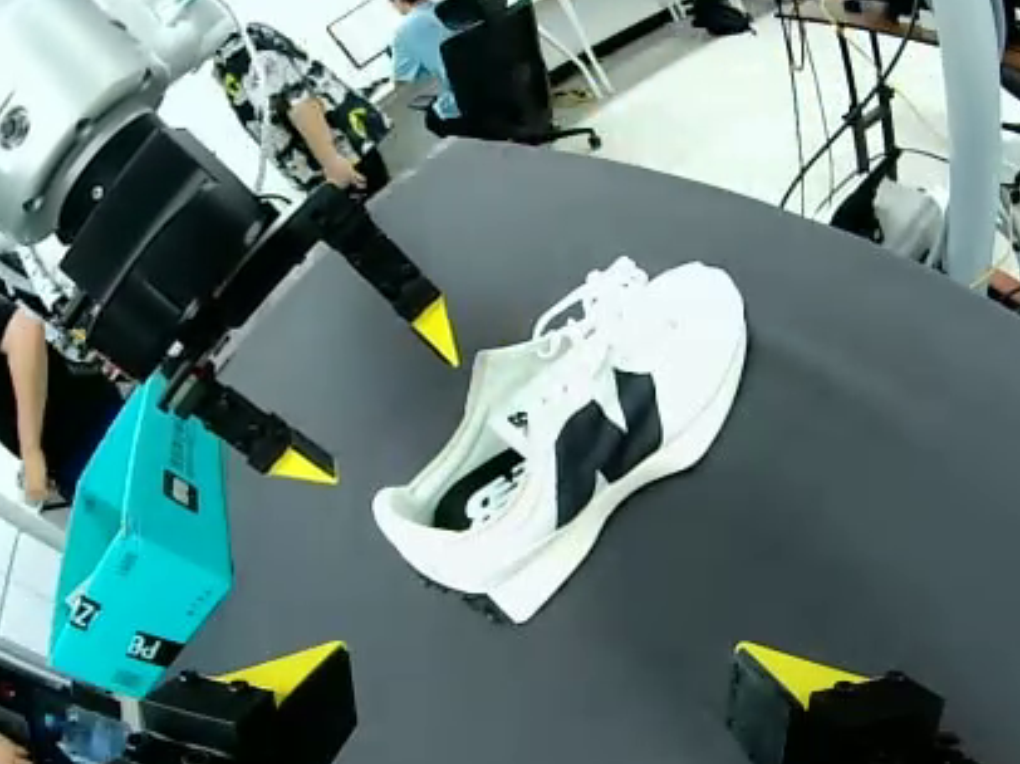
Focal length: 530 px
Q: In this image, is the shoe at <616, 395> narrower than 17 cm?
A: yes
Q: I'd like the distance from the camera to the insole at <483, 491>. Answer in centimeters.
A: 34.6 cm
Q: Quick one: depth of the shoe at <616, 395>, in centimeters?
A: 31.2 cm
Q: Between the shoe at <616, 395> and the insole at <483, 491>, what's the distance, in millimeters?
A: 107 mm
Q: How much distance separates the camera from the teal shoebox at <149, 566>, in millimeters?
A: 451 mm
